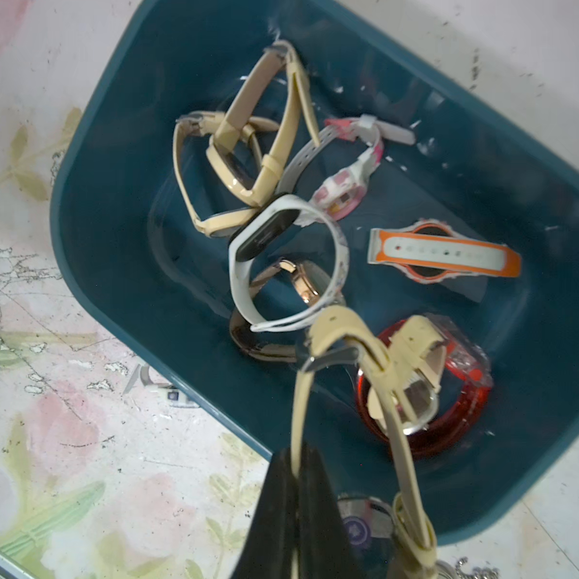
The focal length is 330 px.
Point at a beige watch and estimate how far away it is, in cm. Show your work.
Pixel: (251, 189)
Edge pixels: (230, 190), (307, 75)
Span in pixels = √((307 - 230)² + (190 - 75)²) = 138 px
Real span ≈ 6.4 cm
Distance from the camera = focal length × real span / span in pixels = 330 × 6.4 / 138 = 15.3 cm
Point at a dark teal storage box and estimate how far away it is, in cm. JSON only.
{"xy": [560, 324], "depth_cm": 15.5}
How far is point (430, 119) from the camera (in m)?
0.141
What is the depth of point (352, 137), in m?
0.183
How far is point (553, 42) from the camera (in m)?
0.172
